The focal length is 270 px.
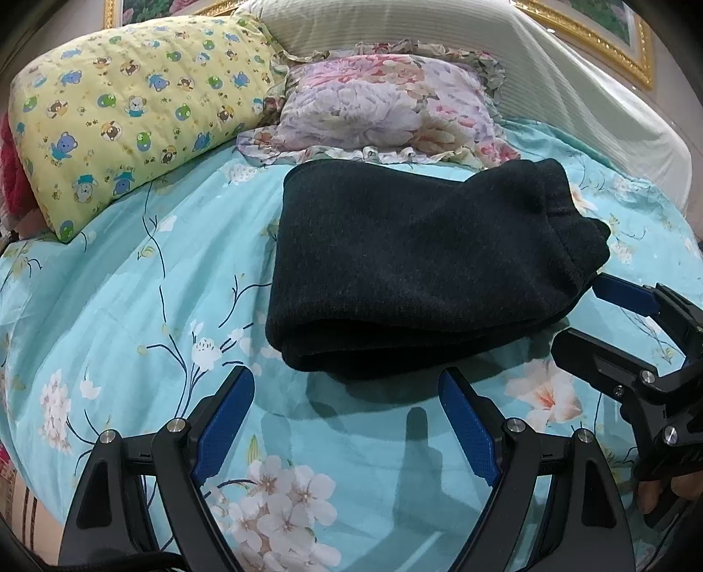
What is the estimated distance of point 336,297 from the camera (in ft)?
0.32

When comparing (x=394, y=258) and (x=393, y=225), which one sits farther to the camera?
(x=393, y=225)

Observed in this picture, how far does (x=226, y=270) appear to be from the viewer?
0.662ft

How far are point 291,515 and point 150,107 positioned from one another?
432mm

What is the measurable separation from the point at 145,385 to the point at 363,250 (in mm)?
156

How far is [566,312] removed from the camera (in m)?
0.16

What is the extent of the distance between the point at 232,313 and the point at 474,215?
0.16 metres

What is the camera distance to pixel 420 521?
0.09 metres

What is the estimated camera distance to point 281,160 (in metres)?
0.34

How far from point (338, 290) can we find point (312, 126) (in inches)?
14.51

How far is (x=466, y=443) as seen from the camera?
81 millimetres

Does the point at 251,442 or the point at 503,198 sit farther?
the point at 503,198

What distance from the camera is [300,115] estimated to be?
0.35 m

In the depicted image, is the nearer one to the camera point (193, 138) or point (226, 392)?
point (226, 392)

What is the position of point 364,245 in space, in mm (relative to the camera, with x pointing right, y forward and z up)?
(9, 119, 22)

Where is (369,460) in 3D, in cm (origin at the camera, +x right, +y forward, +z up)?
(1.2, 11.1, -7.8)

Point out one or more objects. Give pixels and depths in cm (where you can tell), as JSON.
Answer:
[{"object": "yellow bear-print pillow", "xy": [131, 110]}, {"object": "dark pants", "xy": [418, 268], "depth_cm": 11.6}, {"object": "pale striped padded headboard", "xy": [548, 79]}, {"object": "light blue floral bedspread", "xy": [131, 308], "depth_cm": 17.1}, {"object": "floral ruffled pillow", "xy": [382, 105], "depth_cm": 33.8}]

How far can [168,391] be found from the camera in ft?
0.43
